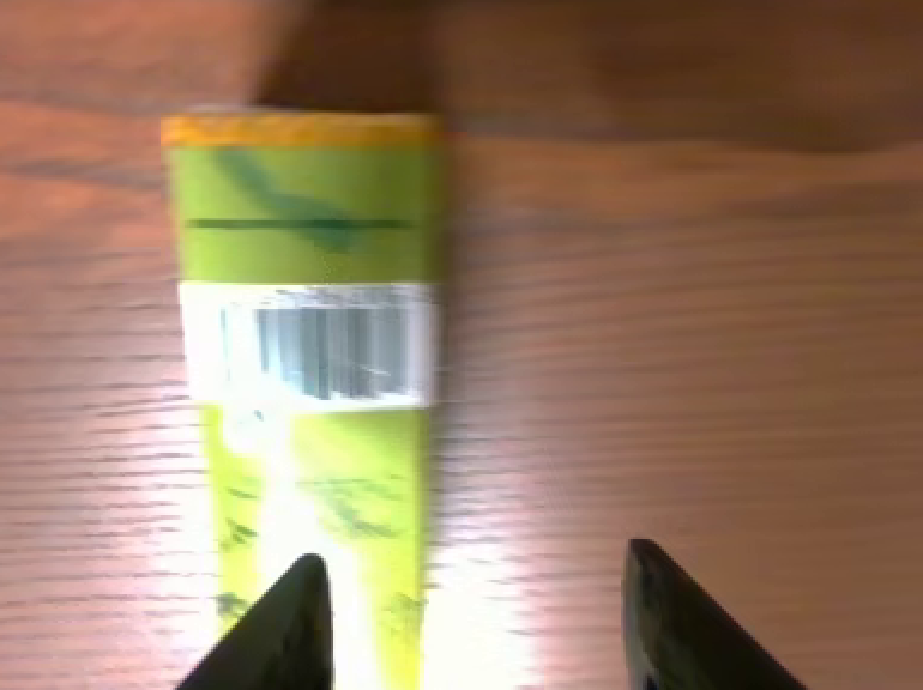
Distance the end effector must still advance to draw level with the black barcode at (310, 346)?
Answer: That'd be 3.5 cm.
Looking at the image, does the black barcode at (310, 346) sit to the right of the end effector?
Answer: nope
